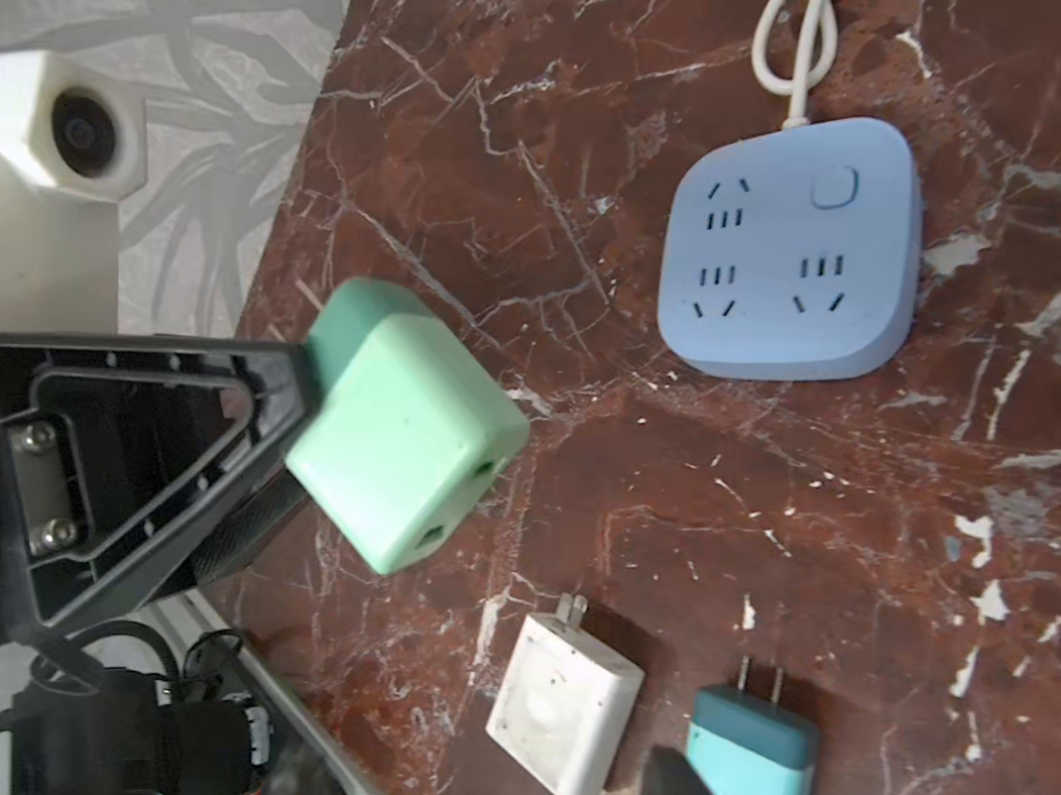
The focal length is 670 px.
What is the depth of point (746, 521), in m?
0.292
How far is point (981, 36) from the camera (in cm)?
27.5
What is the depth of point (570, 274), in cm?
38.9
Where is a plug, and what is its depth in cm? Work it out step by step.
Position in the image: (792, 239)
Edges: (665, 242), (919, 253)
Size in the image = √((919 − 665)² + (253 − 242)²) = 254 px
Physical size ≈ 10.1 cm
Distance = focal length × physical size / size in the image = 670 × 10.1 / 254 = 26.6 cm
